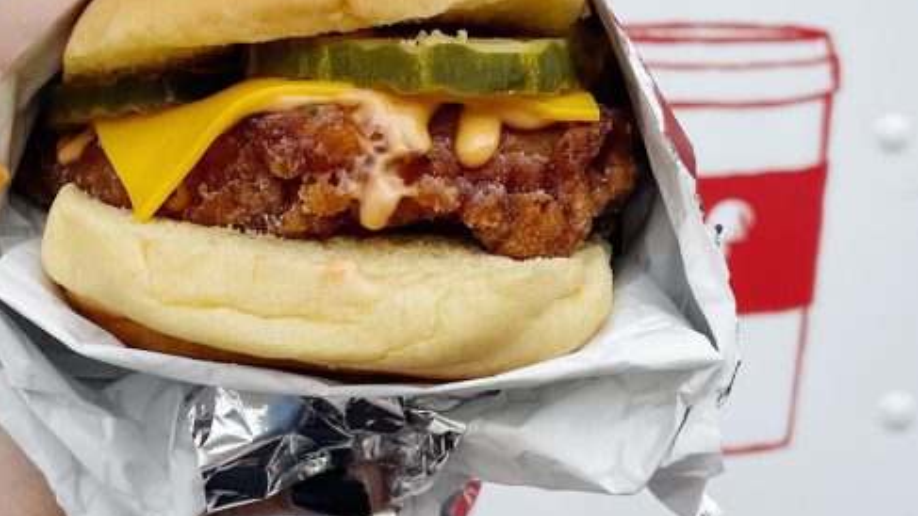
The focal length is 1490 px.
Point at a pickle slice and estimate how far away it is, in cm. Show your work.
Position in the image: (421, 63)
Endpoints: (247, 59), (572, 66)
Size in pixels = √((572 − 247)² + (66 − 59)²) = 325 px
True size ≈ 5.8 cm
Distance from the camera = focal length × true size / size in pixels = 1490 × 5.8 / 325 = 26.6 cm
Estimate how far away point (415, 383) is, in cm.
26.9
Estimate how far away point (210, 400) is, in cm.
28.5
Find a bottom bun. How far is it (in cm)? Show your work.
Position in the image: (319, 298)
Endpoints: (48, 270), (602, 321)
Size in pixels = √((602 − 48)² + (321 − 270)²) = 556 px
True size ≈ 9.9 cm
Distance from the camera = focal length × true size / size in pixels = 1490 × 9.9 / 556 = 26.5 cm
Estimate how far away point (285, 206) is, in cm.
27.4
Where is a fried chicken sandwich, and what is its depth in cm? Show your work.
Position in the image: (340, 144)
Endpoints: (17, 177), (628, 115)
Size in pixels = √((628 − 17)² + (177 − 115)²) = 614 px
True size ≈ 11.2 cm
Distance from the camera = focal length × true size / size in pixels = 1490 × 11.2 / 614 = 27.2 cm
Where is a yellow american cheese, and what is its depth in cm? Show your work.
Position in the image: (217, 113)
Endpoints: (100, 144), (583, 91)
Size in pixels = √((583 − 100)² + (144 − 91)²) = 486 px
True size ≈ 9.1 cm
Distance from the camera = focal length × true size / size in pixels = 1490 × 9.1 / 486 = 27.9 cm
